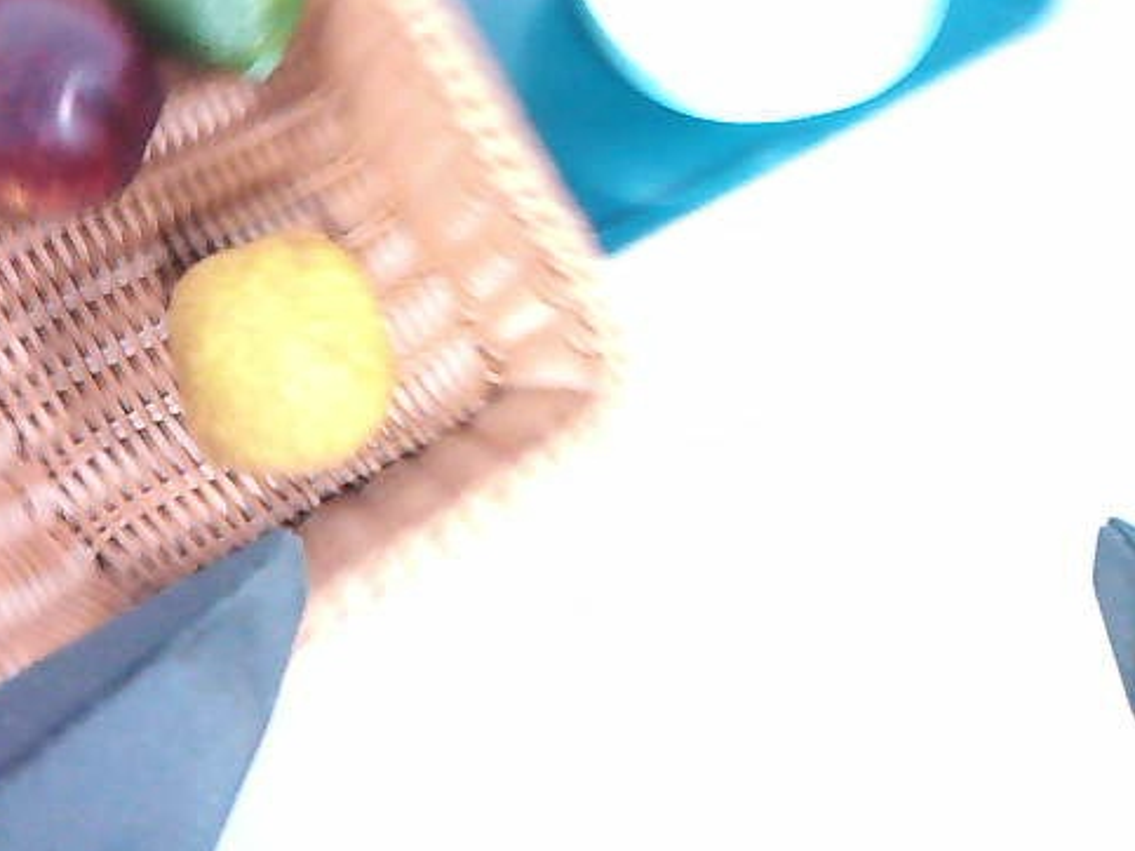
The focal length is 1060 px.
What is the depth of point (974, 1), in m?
0.463
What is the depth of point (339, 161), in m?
0.364
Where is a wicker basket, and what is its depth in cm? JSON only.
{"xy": [76, 342], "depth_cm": 32.9}
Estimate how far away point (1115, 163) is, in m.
0.466
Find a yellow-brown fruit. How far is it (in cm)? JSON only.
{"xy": [278, 351], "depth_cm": 29.5}
